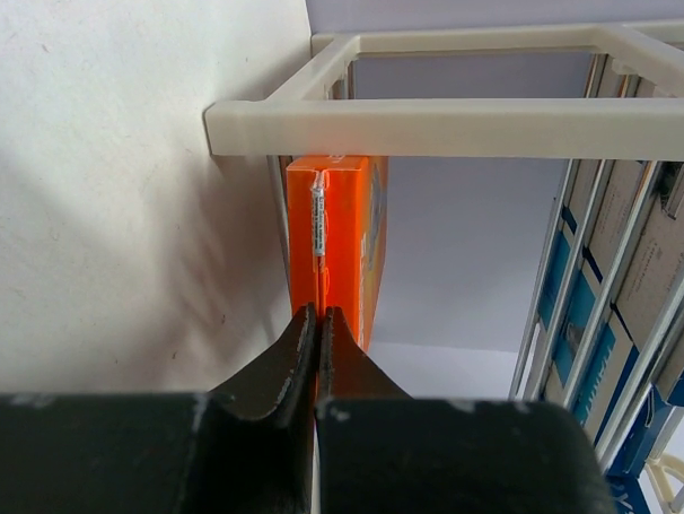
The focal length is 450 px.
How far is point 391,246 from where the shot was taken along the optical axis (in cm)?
52.2

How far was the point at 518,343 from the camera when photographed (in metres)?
0.676

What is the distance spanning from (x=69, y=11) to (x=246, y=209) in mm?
115

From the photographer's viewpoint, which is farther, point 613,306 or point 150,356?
point 613,306

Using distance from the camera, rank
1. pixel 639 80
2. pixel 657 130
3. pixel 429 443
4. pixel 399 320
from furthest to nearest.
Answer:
pixel 399 320 → pixel 639 80 → pixel 657 130 → pixel 429 443

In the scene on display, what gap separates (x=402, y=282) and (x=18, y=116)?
521mm

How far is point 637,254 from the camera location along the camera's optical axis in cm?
22.6

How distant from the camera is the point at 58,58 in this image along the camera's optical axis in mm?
98

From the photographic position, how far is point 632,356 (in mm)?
225

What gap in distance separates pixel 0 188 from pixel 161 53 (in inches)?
2.81

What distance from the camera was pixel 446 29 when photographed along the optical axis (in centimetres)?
29.4

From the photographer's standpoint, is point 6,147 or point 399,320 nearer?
point 6,147

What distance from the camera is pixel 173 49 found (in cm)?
14.2

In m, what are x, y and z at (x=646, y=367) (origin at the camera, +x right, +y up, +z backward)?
(0.137, -0.050, -0.198)

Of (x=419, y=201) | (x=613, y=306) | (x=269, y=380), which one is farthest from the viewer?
(x=419, y=201)

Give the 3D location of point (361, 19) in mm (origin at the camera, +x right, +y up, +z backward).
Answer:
(13, 161, -300)

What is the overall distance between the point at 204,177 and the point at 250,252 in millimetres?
55

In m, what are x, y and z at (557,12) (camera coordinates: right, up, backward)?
(0.137, 0.156, -0.283)

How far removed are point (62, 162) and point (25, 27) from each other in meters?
0.027

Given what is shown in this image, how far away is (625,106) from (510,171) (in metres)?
0.271

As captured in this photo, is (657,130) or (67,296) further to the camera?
(657,130)

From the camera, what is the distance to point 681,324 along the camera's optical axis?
0.182m

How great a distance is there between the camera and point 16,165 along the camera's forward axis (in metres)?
0.089
